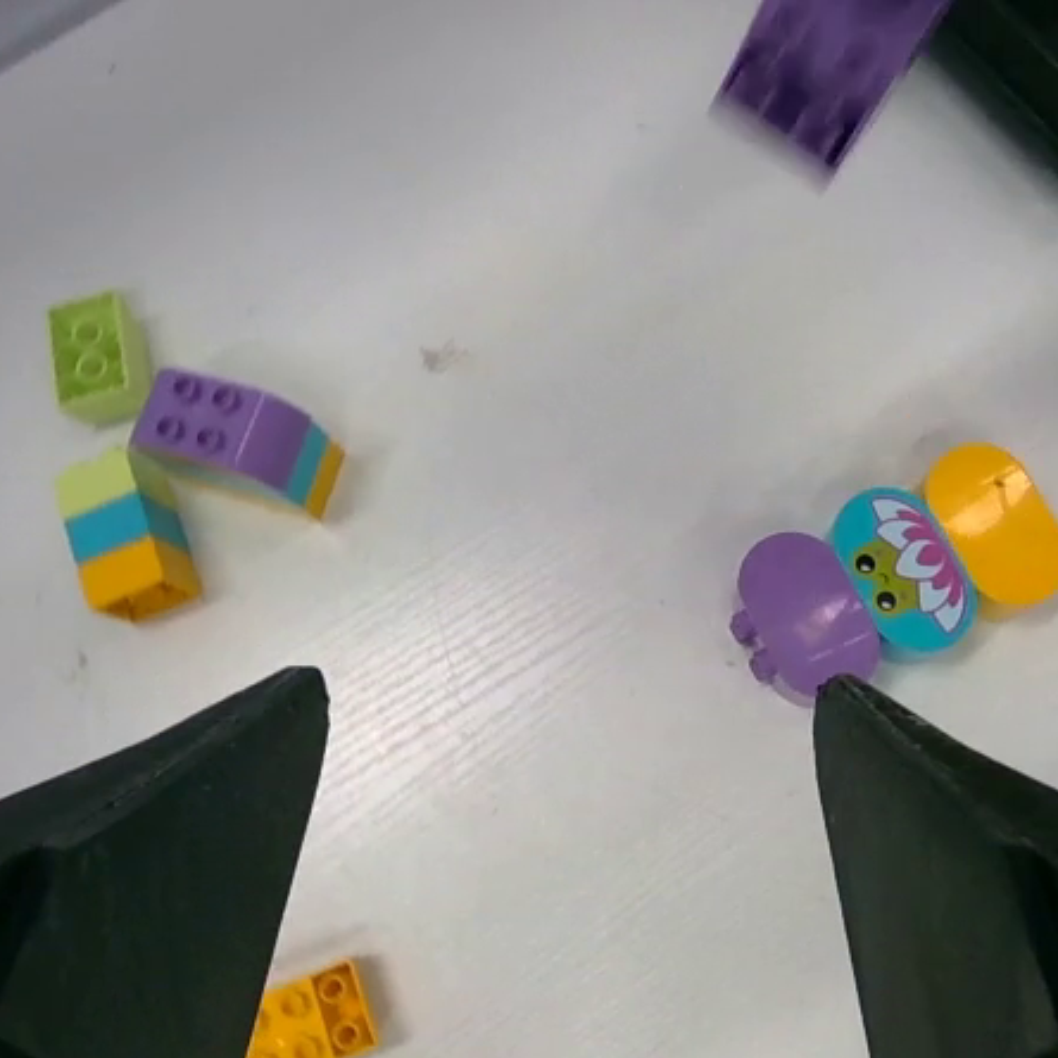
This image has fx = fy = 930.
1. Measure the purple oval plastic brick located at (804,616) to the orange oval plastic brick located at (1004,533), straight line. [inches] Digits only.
3.1
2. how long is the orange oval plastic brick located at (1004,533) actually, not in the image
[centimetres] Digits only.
6.2
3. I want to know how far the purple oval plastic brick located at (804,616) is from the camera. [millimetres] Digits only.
328
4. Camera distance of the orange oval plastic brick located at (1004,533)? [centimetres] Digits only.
33.0
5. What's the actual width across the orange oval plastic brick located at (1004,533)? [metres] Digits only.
0.037
